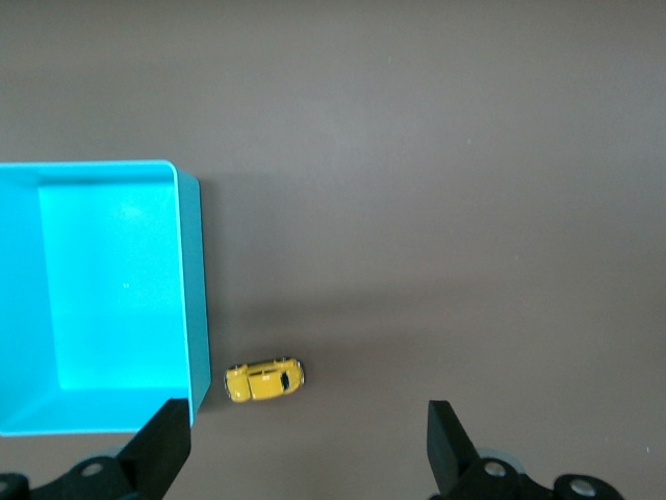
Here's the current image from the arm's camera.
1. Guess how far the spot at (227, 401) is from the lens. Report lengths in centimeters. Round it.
49 cm.
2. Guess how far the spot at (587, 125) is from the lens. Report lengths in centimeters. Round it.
44 cm.
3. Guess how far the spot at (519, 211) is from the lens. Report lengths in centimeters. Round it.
45 cm.
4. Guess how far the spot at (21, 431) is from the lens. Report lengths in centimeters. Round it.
40 cm.
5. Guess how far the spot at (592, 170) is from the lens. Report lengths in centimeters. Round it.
45 cm.
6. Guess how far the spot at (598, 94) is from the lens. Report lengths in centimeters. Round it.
44 cm.
